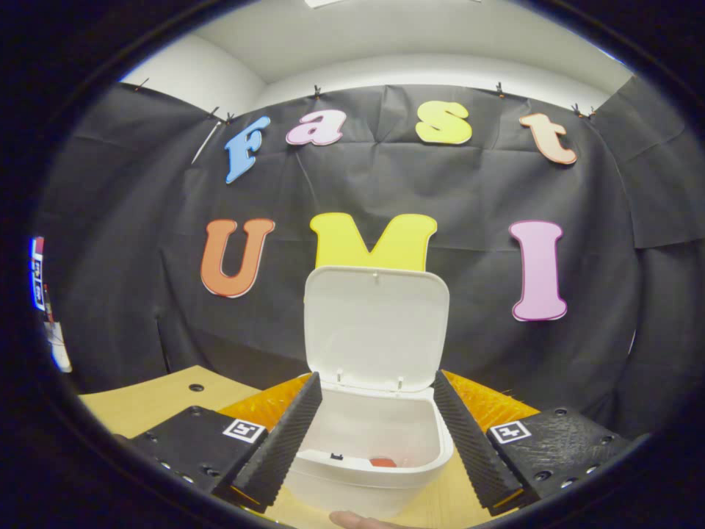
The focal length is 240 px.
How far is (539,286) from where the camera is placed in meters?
0.46

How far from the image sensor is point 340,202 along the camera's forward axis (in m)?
0.68

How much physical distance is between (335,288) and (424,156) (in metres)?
0.58

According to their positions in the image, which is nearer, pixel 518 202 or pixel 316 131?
pixel 518 202

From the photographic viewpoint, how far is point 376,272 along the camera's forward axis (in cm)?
29.9

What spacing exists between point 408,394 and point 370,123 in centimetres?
91.5

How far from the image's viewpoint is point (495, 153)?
56.6 cm

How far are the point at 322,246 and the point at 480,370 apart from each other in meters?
0.58

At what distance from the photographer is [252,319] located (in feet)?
2.22

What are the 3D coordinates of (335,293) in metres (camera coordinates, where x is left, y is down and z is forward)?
(0.024, 0.044, 0.314)

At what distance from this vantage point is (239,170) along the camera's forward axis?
814mm

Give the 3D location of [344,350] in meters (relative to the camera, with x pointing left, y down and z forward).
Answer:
(0.014, 0.140, 0.321)

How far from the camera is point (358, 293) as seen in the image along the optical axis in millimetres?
307

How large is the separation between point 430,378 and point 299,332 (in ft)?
1.44

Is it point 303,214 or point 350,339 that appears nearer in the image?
point 350,339

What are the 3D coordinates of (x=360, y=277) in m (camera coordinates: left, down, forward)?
(-0.010, 0.019, 0.304)

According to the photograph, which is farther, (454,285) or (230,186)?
(230,186)

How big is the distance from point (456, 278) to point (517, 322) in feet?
0.70

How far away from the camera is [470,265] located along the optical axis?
0.55 meters

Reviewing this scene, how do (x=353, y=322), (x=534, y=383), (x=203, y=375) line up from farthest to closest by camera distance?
(x=203, y=375), (x=534, y=383), (x=353, y=322)

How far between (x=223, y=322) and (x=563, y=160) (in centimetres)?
129.7

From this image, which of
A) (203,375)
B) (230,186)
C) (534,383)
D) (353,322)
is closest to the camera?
(353,322)

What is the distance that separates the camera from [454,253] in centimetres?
56.3
